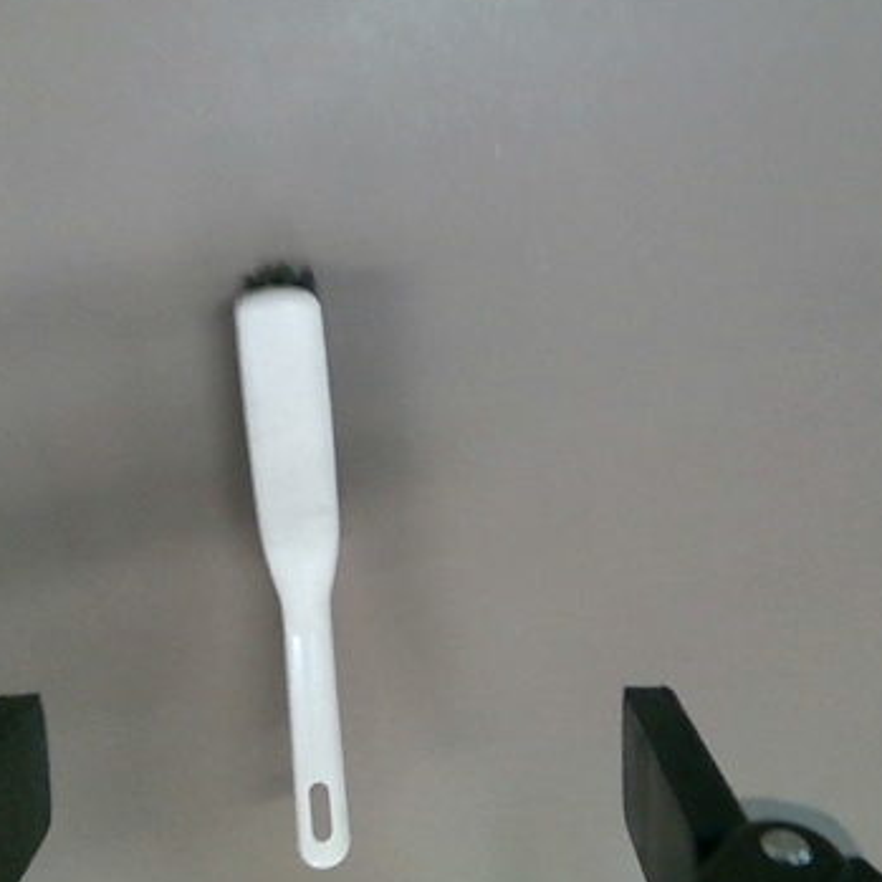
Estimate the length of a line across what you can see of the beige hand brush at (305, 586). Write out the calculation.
Physical span ~ 28.0 cm
Edges: (275, 285), (333, 866)
Apparent span = sqrt((333 - 275)**2 + (866 - 285)**2) = 584 px
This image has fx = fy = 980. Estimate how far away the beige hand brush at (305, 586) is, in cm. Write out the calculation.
Depth = focal length * physical span / apparent span = 980 * 28.0 / 584 = 47.0 cm
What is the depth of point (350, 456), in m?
0.516
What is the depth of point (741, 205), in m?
0.505
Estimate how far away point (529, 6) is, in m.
0.471
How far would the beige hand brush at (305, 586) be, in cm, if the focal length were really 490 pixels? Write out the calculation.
Depth = focal length * physical span / apparent span = 490 * 28.0 / 584 = 23.5 cm
